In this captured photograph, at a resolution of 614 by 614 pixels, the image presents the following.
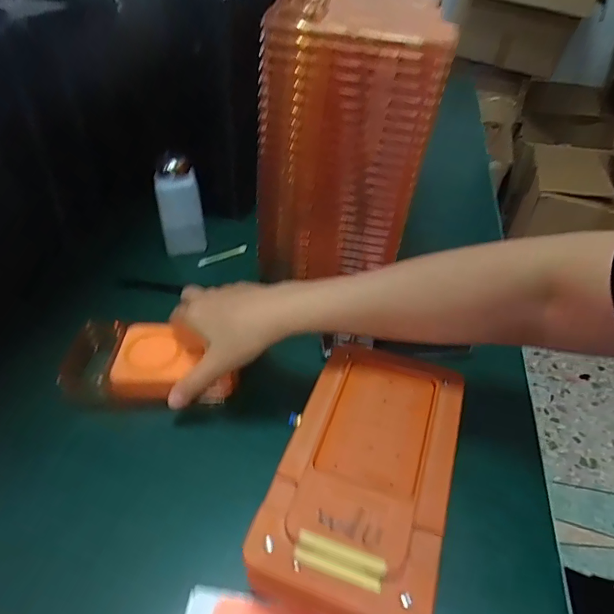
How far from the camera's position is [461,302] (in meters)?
0.336

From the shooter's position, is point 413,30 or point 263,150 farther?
point 413,30

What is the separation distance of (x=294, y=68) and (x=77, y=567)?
0.536 meters

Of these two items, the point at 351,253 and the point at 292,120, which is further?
the point at 351,253

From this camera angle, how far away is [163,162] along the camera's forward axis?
0.575m

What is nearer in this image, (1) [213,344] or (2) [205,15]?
(1) [213,344]

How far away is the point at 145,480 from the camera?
20.80 inches

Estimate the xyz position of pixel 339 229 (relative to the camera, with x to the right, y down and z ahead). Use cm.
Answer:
(4.5, -10.8, 64.0)

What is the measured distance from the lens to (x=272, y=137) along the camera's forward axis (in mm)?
456

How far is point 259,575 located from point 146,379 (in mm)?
209

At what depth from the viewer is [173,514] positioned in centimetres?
52.4

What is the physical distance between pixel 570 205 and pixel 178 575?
149.5 centimetres

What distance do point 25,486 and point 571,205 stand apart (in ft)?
5.167

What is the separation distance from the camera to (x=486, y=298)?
329 millimetres

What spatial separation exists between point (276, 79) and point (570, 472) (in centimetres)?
126.0

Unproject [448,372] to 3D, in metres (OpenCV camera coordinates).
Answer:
(0.120, 0.056, 0.392)

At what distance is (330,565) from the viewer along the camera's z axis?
0.903ft

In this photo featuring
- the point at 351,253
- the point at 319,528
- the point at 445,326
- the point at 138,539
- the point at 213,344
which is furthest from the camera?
the point at 351,253

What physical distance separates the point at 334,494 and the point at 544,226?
151.9 cm

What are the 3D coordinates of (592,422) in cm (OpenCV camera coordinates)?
(84.5, 34.3, 136.7)

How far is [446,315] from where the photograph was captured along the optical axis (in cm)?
34.4

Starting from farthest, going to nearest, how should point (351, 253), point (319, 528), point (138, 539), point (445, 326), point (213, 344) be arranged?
1. point (351, 253)
2. point (138, 539)
3. point (213, 344)
4. point (445, 326)
5. point (319, 528)

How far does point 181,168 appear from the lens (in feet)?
1.879
